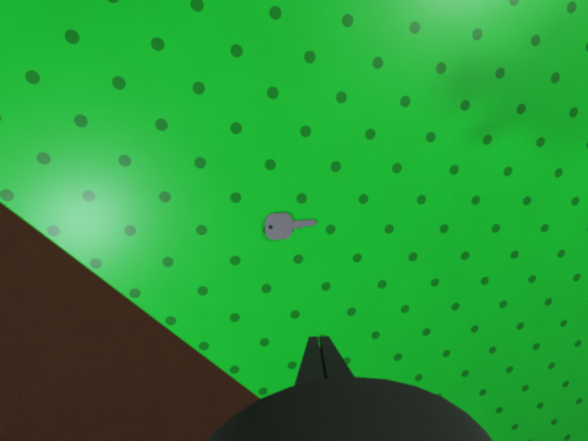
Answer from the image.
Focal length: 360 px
**Is the camera more than 200 millimeters away from the key @ 283,224? (Y/N)**
Y

**Hey, which is nearer the camera, point 278,383 or point 300,65?**
That's point 300,65.

**Point 105,438 closer than point 46,227? (Y/N)**
N

**Estimate the distance between the camera and point 263,20. Roughly is fine.**
Somewhere near 270 millimeters.

**Tell me the distance between the camera and point 246,313. Roughly is fine.**
It's about 335 millimeters away.

**Give me the range from the camera to point 579,216. Roughly is fine.**
Around 372 millimeters.

